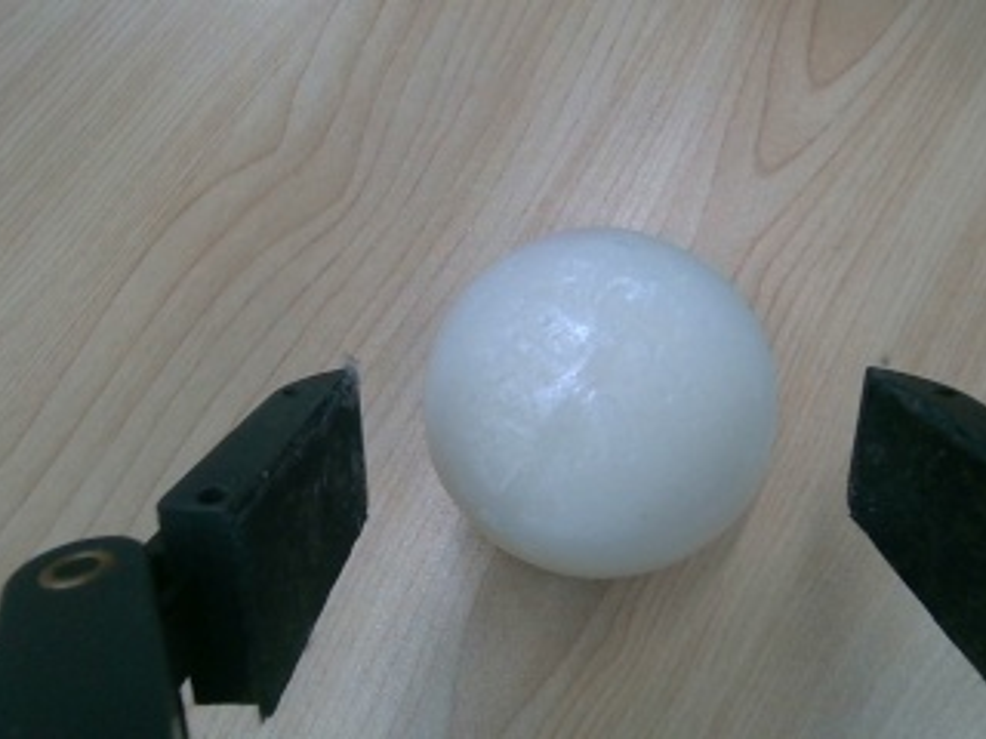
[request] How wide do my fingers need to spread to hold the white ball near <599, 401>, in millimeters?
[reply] 63
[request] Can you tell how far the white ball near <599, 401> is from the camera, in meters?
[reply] 0.114
